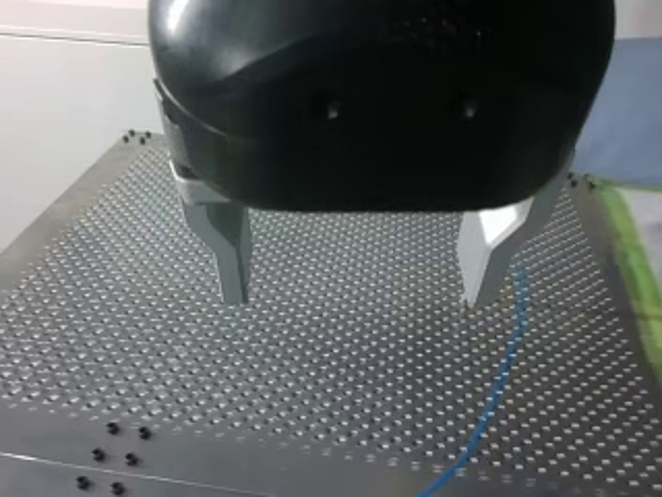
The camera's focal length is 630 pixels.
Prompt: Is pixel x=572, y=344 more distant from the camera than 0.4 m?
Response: Yes

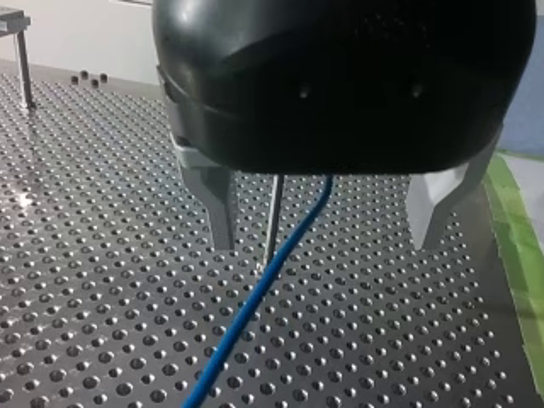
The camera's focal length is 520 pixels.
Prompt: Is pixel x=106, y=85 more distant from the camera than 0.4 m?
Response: Yes

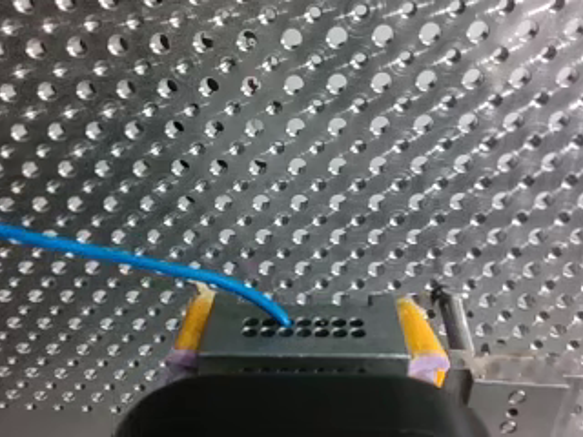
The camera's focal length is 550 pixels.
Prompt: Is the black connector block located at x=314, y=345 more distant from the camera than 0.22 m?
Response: No

